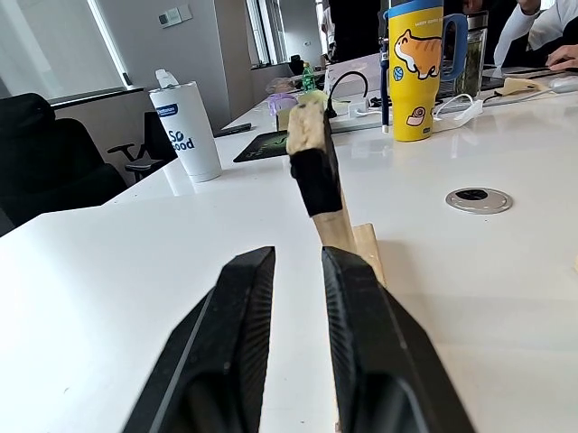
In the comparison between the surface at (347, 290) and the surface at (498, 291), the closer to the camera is the surface at (347, 290).
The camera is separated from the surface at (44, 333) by 24.2 cm.
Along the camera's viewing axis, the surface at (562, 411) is 12.2 cm out.
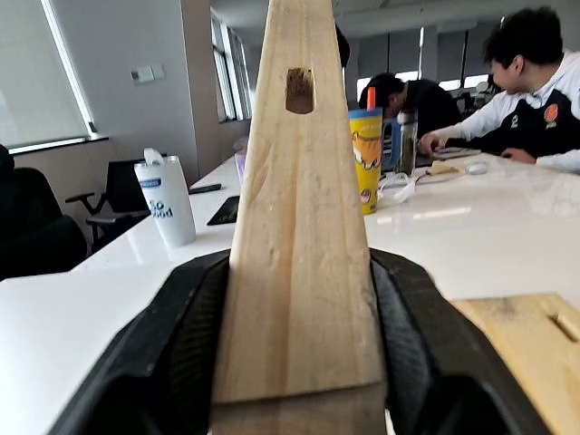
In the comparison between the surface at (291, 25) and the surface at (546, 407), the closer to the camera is the surface at (291, 25).
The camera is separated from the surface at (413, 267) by 7.1 cm.
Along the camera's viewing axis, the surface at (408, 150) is 84.8 cm out.
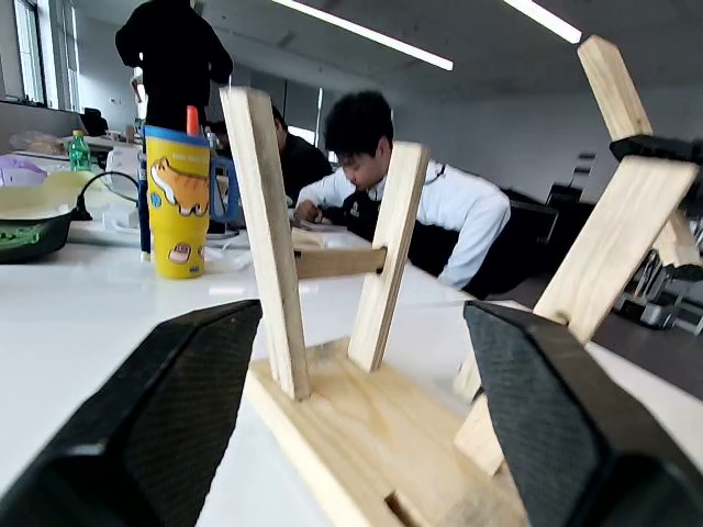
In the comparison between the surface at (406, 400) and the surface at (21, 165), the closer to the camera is the surface at (406, 400).
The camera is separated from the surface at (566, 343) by 6.6 cm.
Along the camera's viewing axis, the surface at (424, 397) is 30.3 cm out.
